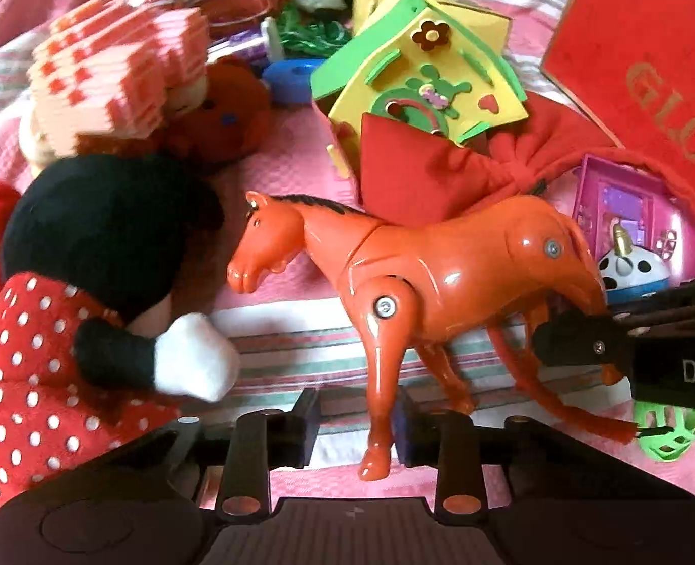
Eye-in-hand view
How far does the camera sit from the surface at column 376, row 271, in cm? Reply in plain English. Answer: The z-distance from the camera to the surface at column 376, row 271 is 14.3 centimetres.
Report the depth value at the surface at column 366, row 240. Answer in cm. Reply in plain English. Answer: The camera sees the surface at column 366, row 240 at a depth of 14.9 centimetres.
If I'm looking through this camera, how far away is the surface at column 540, row 56, in cm? Reply in plain English. Answer: The surface at column 540, row 56 has a depth from the camera of 32.2 centimetres.
the depth at the surface at column 533, row 107, in cm? Reply in plain English. Answer: The camera sees the surface at column 533, row 107 at a depth of 18.9 centimetres.
distance from camera to the surface at column 119, row 320, in cm? Reply in plain English. Answer: The surface at column 119, row 320 is at a depth of 13.6 centimetres.
I want to know how far the surface at column 277, row 35 is from the camera. Answer in cm. Reply in plain English. Answer: Relative to the camera, the surface at column 277, row 35 sits at a depth of 25.3 centimetres.
